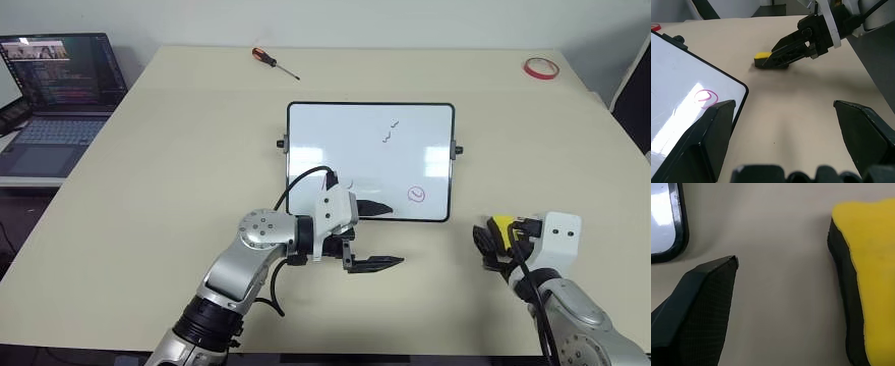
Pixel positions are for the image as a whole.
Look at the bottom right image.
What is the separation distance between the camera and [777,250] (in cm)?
13.1

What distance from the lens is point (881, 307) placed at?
0.094m

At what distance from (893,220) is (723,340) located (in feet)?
0.251

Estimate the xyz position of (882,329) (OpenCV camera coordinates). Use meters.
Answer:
(0.034, 0.018, 0.092)

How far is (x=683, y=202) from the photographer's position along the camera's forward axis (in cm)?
13.7

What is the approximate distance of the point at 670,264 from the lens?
0.148 meters

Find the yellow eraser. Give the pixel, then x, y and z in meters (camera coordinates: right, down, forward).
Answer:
[885,277], at (0.039, 0.001, 0.099)

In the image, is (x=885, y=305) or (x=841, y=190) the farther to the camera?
(x=841, y=190)

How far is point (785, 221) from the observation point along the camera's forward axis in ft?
0.447

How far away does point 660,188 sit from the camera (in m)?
0.137

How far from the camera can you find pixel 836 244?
11.7 cm

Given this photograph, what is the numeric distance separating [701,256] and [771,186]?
49mm

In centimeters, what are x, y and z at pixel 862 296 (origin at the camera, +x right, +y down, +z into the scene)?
(3.0, 0.7, 9.7)

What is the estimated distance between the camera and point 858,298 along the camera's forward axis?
0.322 ft

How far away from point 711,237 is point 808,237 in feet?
0.158

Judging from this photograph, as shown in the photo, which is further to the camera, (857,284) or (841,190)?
(841,190)

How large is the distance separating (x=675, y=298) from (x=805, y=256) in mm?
69
